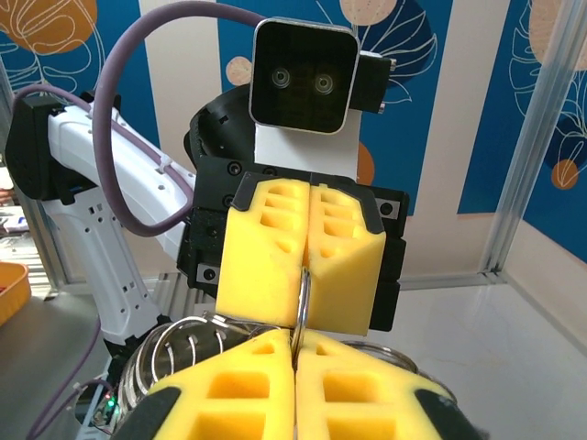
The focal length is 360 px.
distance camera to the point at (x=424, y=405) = 0.059 meters
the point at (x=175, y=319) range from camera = 0.694 meters
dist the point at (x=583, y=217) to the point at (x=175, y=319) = 0.802 meters
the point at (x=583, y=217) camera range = 0.676 meters
